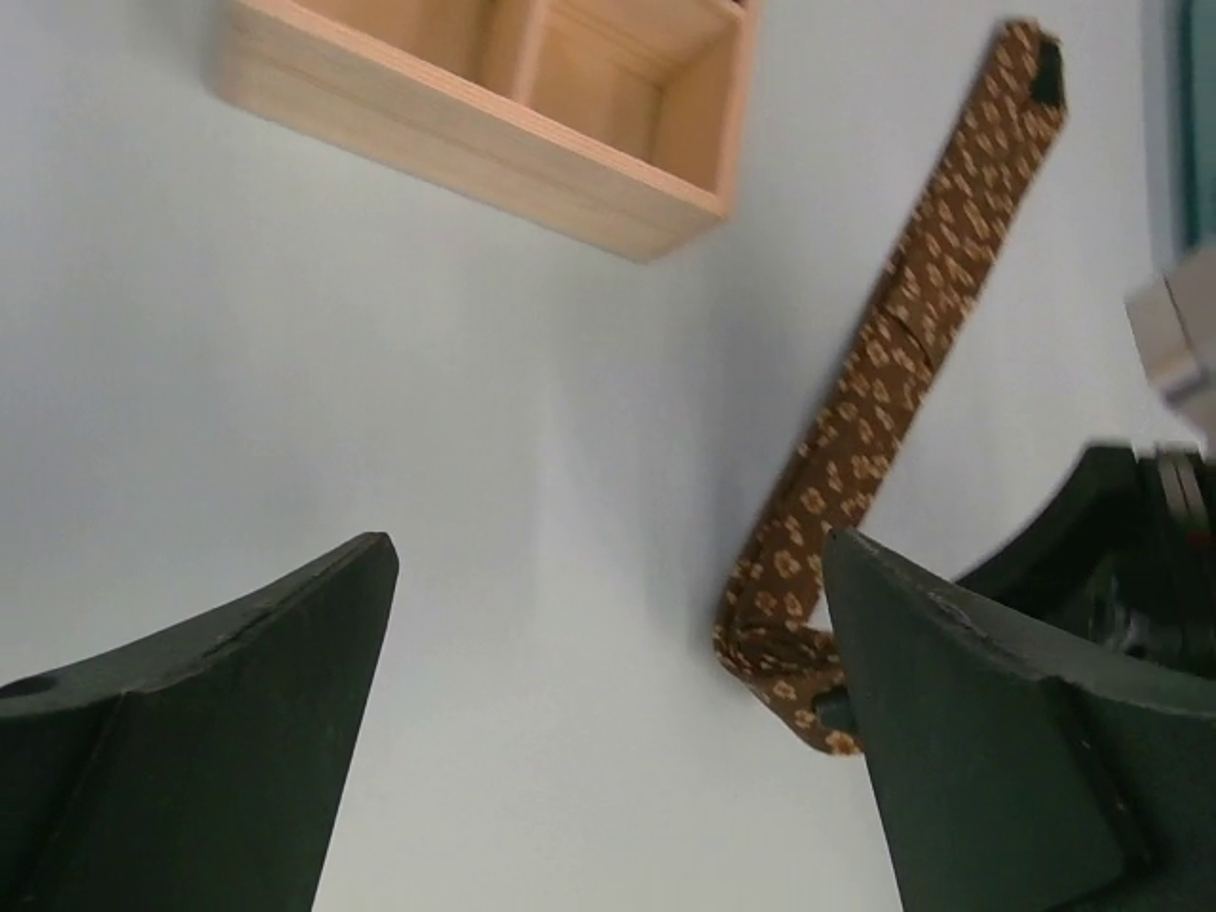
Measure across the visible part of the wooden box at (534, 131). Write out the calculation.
Real size: about 14.9 cm
Opposite edges: (293, 131), (741, 131)
Size in pixels = 741 - 293 = 448 px
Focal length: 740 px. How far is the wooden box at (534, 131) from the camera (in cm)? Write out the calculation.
Depth = focal length * real size / size in pixels = 740 * 14.9 / 448 = 24.6 cm
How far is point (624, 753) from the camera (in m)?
0.278
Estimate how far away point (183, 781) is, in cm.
7.9
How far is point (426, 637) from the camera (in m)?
0.244
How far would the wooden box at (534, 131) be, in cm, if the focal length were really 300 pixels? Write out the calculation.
Depth = focal length * real size / size in pixels = 300 * 14.9 / 448 = 10.0 cm
